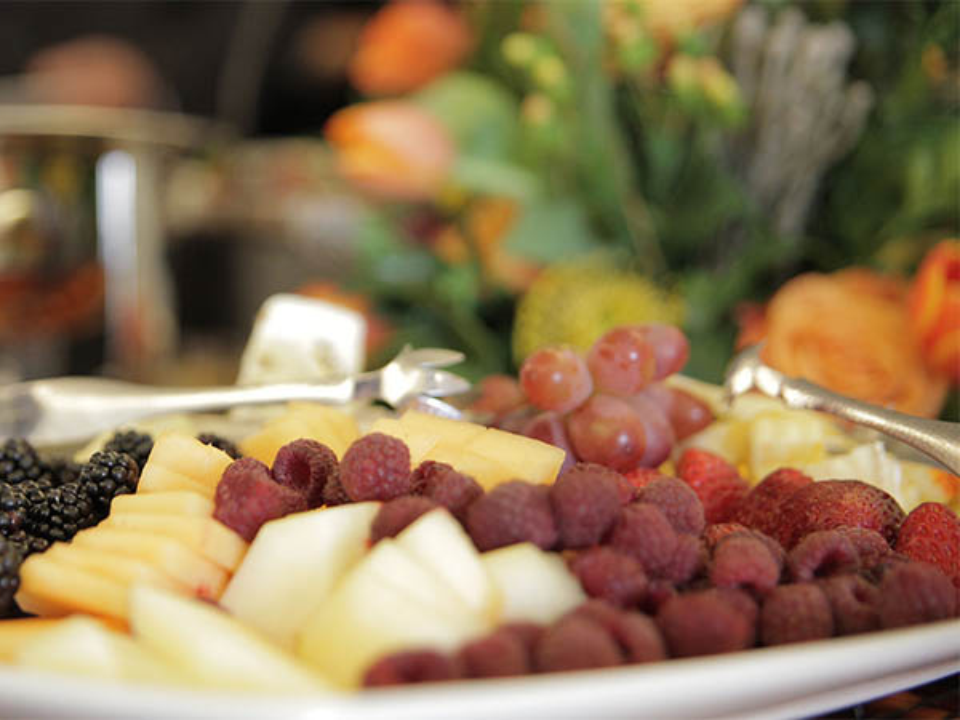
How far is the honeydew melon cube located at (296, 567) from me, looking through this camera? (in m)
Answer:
roughly 0.413 m
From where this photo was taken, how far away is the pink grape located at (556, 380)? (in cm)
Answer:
roughly 52.4 cm
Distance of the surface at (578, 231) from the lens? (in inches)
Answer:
roughly 29.5 in
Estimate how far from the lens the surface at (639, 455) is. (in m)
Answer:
roughly 0.526 m
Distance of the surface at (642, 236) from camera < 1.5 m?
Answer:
yes
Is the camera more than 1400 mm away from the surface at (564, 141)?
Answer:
no
